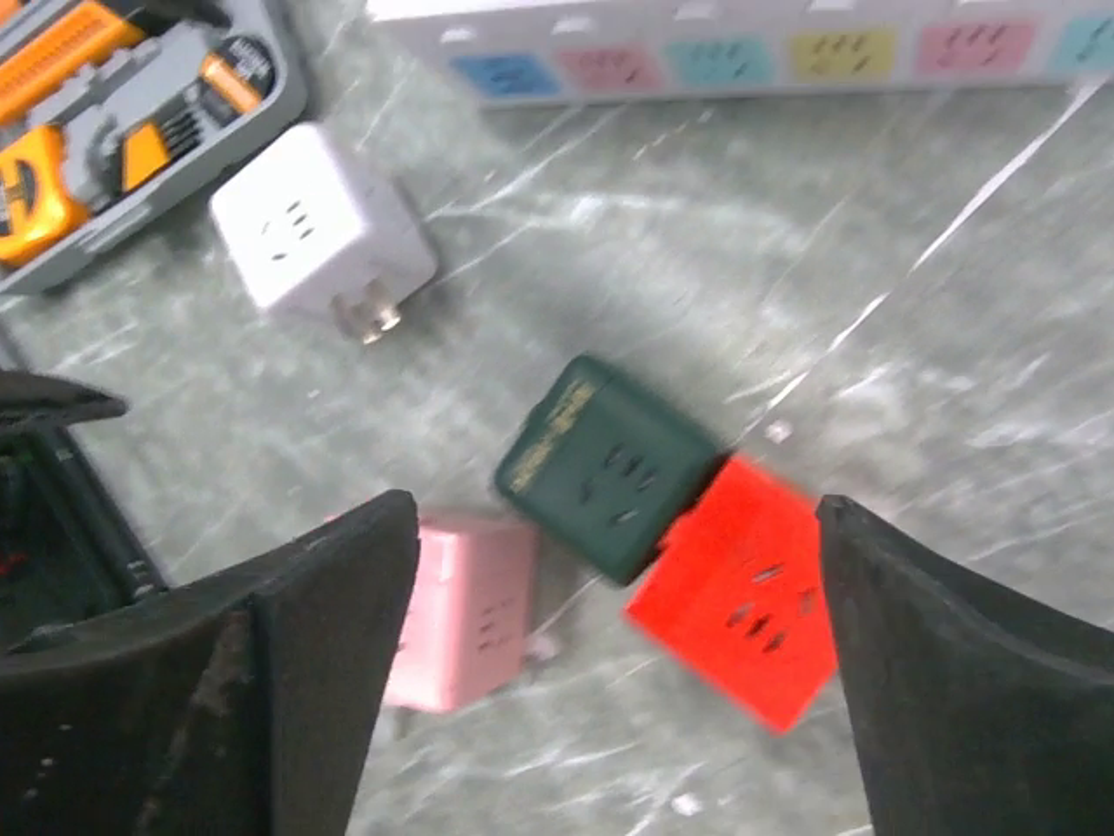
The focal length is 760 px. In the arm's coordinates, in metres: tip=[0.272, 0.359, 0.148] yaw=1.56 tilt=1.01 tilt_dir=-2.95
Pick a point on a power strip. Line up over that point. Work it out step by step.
Power strip: at (524, 51)
Spot straight below the gripper: (704, 503)
Gap right in the picture: about -0.068 m
Gap up in the picture: about 0.160 m
Picture right, in the arm's axes = (cos(yaw), sin(yaw)) = (cos(1.56), sin(1.56)) = (0.011, 1.000)
Picture up, in the arm's axes = (-sin(yaw), cos(yaw)) = (-1.000, 0.011)
Move = gap right * picture right + gap up * picture up = -0.068 * (0.011, 1.000) + 0.160 * (-1.000, 0.011) = (-0.161, -0.066) m
Target = tip + move = (0.272, 0.359) + (-0.161, -0.066) = (0.111, 0.293) m
Distance to move = sqrt((-0.161)^2 + (-0.066)^2) = 0.174 m
Already lined up (within 0.02 m)? 0.174 >= 0.02, so no
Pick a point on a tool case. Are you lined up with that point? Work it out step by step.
Tool case: at (140, 82)
Spot straight below the gripper: (704, 503)
Gap right in the picture: about -0.292 m
Gap up in the picture: about 0.204 m
Picture right, in the arm's axes = (cos(yaw), sin(yaw)) = (cos(1.56), sin(1.56)) = (0.011, 1.000)
Picture up, in the arm's axes = (-sin(yaw), cos(yaw)) = (-1.000, 0.011)
Move = gap right * picture right + gap up * picture up = -0.292 * (0.011, 1.000) + 0.204 * (-1.000, 0.011) = (-0.207, -0.290) m
Target = tip + move = (0.272, 0.359) + (-0.207, -0.290) = (0.065, 0.069) m
Distance to move = sqrt((-0.207)^2 + (-0.290)^2) = 0.356 m
Lined up (within 0.02 m)? 0.356 >= 0.02, so no
